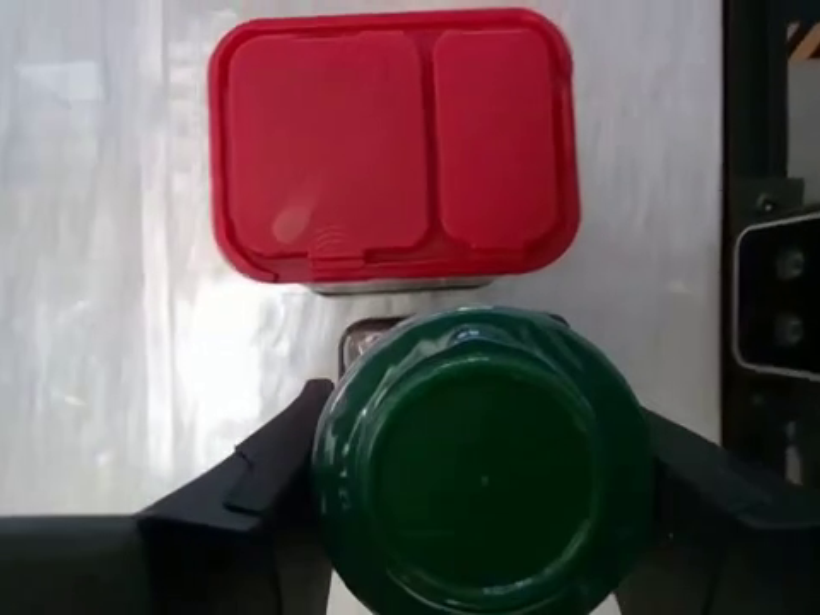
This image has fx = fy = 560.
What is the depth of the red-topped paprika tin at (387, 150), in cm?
9.1
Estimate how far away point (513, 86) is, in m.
0.089
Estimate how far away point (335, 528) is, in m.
0.068
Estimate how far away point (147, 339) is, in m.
0.170
